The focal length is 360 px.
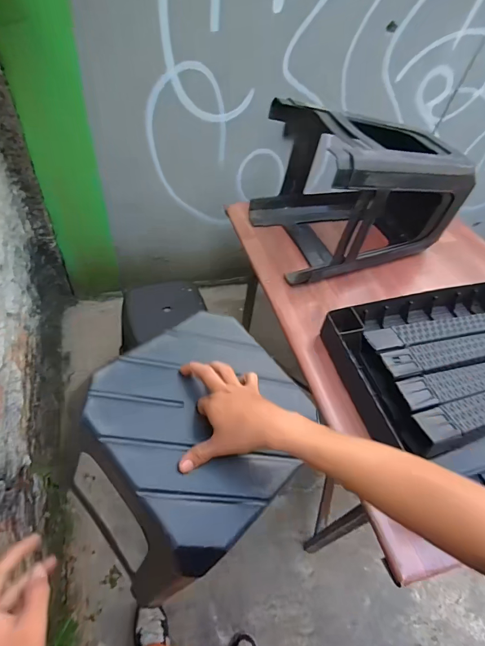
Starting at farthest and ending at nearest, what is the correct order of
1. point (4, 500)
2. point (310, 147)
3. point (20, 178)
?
1. point (20, 178)
2. point (310, 147)
3. point (4, 500)

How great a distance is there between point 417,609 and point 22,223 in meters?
1.83

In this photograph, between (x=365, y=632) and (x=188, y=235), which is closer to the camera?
(x=365, y=632)

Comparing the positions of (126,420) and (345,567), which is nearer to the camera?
(126,420)

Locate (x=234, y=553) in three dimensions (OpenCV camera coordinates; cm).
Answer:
(-2.7, 75.7, 119.0)

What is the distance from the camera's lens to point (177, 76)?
1167mm

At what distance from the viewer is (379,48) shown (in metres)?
1.26

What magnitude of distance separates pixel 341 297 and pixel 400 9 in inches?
39.68

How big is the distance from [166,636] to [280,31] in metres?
1.83

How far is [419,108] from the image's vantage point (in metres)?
1.48

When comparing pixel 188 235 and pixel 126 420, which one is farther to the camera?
pixel 188 235

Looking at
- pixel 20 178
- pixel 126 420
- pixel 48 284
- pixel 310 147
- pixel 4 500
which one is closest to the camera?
pixel 126 420

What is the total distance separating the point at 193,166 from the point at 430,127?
102.3 cm

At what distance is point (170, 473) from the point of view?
1.383ft

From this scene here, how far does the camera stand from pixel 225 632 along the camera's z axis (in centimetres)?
109.0

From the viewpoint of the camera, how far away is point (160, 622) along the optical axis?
3.330 ft

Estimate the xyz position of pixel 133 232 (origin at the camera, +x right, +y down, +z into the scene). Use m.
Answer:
(-0.486, -0.406, 1.617)

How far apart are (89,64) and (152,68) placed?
185mm

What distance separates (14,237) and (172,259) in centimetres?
71.3

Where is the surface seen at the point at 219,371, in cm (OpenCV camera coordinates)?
(-3.0, 6.3, 46.3)

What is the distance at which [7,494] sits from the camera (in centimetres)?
77.4

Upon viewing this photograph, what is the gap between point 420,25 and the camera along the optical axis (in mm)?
1238

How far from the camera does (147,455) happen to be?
42.5 centimetres
